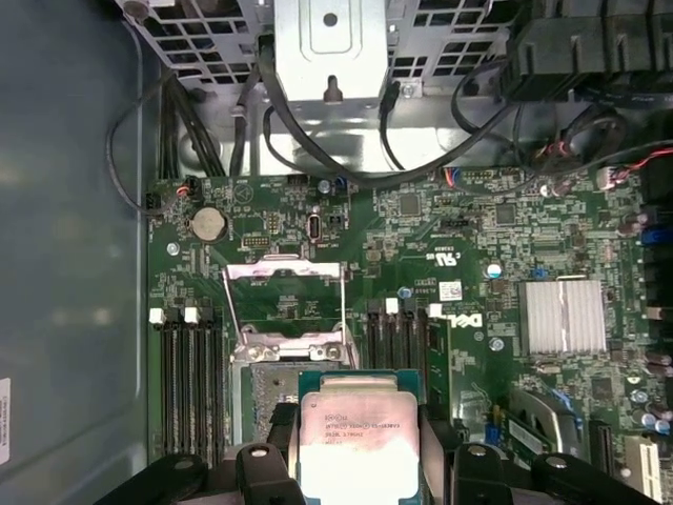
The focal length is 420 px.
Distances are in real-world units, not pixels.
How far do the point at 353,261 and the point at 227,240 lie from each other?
0.08 metres

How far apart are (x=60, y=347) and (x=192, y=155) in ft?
0.48

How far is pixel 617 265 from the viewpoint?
25.0cm

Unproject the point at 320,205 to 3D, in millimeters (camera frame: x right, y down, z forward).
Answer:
(-8, -32, 257)

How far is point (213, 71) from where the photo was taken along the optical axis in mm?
252

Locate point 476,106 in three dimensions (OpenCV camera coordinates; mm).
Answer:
(94, -99, 273)

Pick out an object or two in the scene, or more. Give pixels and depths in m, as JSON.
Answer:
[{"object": "cpu cover", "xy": [252, 270], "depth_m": 0.246}]

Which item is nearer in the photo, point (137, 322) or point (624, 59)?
point (624, 59)

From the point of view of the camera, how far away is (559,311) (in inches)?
9.41

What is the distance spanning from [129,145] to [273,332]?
0.14 meters

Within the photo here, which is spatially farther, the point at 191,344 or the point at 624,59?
the point at 191,344

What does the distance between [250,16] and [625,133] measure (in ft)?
0.73

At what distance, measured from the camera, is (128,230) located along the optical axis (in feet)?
0.79

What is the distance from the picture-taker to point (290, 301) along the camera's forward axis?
25.3 centimetres

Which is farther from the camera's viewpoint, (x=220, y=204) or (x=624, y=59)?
(x=220, y=204)

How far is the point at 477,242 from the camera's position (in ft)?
0.83

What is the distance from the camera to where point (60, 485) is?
0.18m

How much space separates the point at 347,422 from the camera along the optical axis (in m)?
0.15
